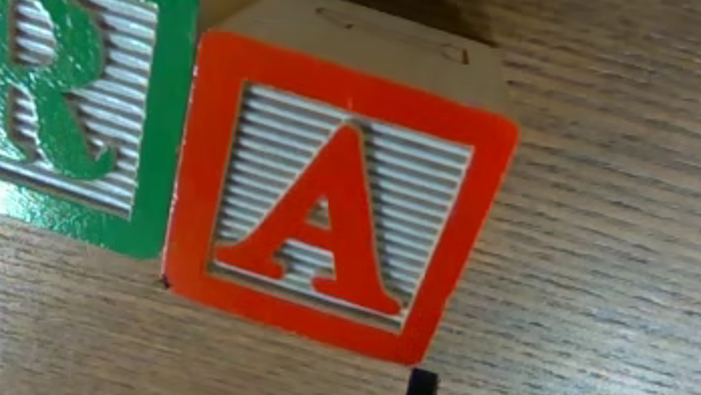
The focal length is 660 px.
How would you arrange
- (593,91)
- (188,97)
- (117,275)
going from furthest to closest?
(117,275) → (593,91) → (188,97)

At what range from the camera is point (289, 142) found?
0.061 metres

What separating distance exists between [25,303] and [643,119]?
0.103m

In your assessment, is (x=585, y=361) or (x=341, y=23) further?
(x=585, y=361)

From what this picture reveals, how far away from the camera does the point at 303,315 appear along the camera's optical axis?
6.9cm

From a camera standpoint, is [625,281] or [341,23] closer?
[341,23]

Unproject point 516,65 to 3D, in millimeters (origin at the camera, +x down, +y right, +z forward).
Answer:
(-17, 21, 85)

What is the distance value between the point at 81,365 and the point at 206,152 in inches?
2.92

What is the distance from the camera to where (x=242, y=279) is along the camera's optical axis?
0.068 meters

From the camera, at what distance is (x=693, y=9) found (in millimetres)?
80

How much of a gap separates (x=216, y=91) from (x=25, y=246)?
0.066 meters

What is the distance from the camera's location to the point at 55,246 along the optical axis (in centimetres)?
10.6

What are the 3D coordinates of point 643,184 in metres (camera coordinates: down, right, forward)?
(-0.002, 0.039, 0.090)

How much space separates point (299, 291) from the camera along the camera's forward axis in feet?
0.224

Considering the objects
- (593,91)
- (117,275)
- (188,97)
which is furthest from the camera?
(117,275)

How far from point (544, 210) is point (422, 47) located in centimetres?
3.4

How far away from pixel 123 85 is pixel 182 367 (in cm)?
6.8

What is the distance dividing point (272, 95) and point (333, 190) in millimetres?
11

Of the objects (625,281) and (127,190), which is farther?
(625,281)

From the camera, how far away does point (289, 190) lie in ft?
0.207

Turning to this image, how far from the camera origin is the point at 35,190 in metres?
0.066

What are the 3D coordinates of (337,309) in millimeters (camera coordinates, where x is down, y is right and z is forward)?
(12, -1, 68)

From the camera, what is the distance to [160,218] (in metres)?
0.066
